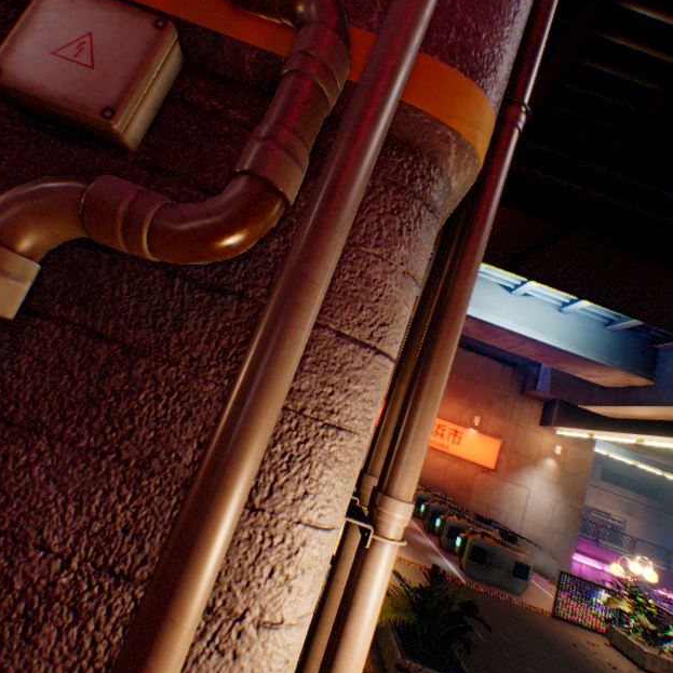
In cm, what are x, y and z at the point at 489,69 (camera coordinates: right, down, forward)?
(84, -145, 190)

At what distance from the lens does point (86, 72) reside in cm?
149

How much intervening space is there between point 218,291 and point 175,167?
25.3 inches

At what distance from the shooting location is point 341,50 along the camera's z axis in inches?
57.1

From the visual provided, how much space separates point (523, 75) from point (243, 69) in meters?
1.95

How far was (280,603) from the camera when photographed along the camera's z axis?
1.35 meters

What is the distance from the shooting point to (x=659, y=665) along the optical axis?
7897 mm

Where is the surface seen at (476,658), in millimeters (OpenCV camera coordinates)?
(2420, 5551, 5914)

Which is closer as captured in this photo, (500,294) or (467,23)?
(467,23)

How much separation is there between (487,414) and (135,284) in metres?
20.1

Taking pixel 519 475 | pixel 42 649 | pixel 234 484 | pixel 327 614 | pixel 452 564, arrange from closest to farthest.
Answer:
pixel 234 484 → pixel 42 649 → pixel 327 614 → pixel 452 564 → pixel 519 475

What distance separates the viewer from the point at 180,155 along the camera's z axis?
1.64 m

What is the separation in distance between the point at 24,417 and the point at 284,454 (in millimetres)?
1045

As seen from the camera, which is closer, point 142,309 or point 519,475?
point 142,309

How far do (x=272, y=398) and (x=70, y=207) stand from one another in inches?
39.1

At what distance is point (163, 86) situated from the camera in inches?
64.9

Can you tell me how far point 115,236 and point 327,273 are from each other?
2.56ft

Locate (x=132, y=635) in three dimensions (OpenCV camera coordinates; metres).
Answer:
(-0.59, 0.87, 1.00)

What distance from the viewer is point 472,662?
226 inches

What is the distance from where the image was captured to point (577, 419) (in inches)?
643

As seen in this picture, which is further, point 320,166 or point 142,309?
point 320,166

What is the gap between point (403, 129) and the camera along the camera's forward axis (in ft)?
5.70

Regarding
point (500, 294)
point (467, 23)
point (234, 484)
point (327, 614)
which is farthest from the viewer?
point (500, 294)
